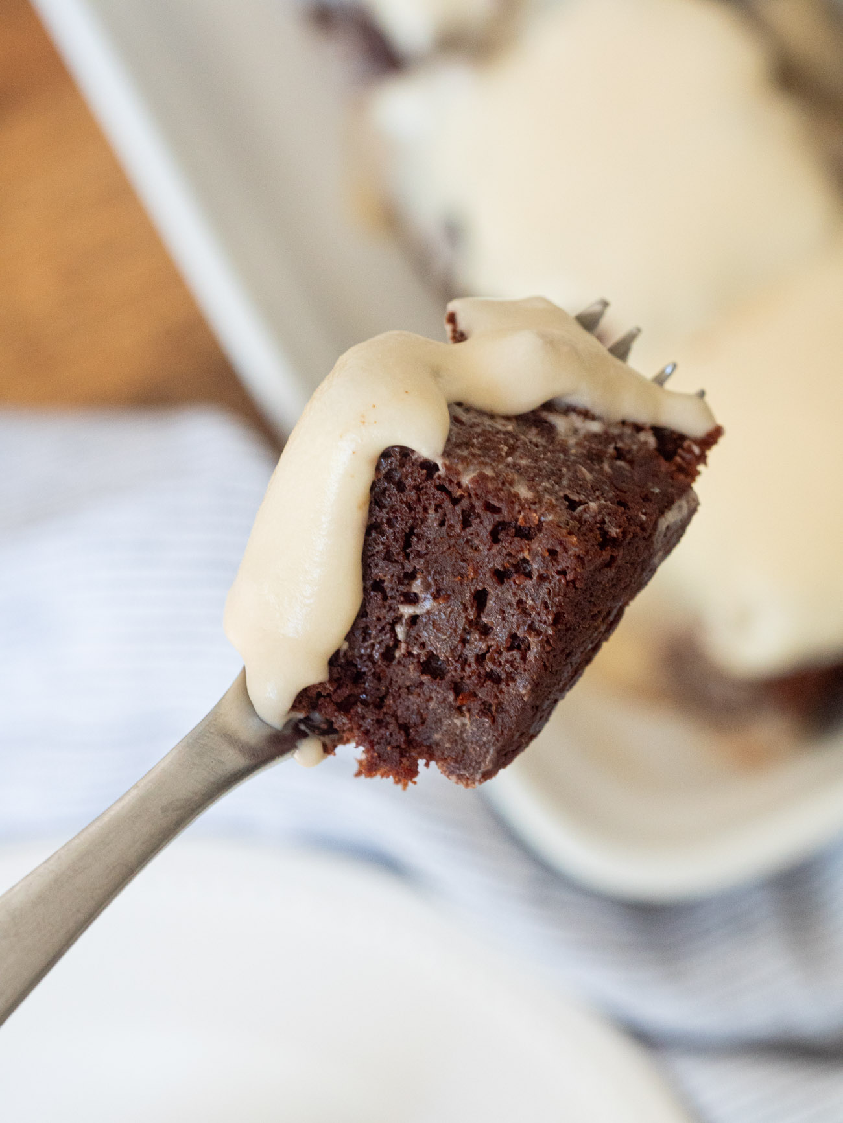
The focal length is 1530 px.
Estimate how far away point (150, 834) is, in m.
0.189
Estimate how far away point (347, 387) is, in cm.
18.3
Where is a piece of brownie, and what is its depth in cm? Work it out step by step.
Location: (495, 583)
Opposite edges: (332, 748), (633, 424)
Size in the image = √((633 - 332)² + (748 - 424)²) = 442 px
True size ≈ 5.4 cm
Distance from the camera = focal length × true size / size in the image = 1530 × 5.4 / 442 = 18.7 cm
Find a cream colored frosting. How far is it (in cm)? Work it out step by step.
Location: (414, 416)
Opposite edges: (225, 621), (572, 318)
Size in the image = √((572 - 225)² + (621 - 318)²) = 461 px
True size ≈ 5.6 cm
Distance from the camera = focal length × true size / size in the image = 1530 × 5.6 / 461 = 18.6 cm
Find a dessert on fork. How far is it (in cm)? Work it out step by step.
Location: (459, 537)
Opposite edges: (290, 729), (634, 335)
Size in the image = √((634 - 290)² + (729 - 335)²) = 523 px
True size ≈ 6.4 cm
Distance from the camera = focal length × true size / size in the image = 1530 × 6.4 / 523 = 18.7 cm
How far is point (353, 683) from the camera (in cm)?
19.4
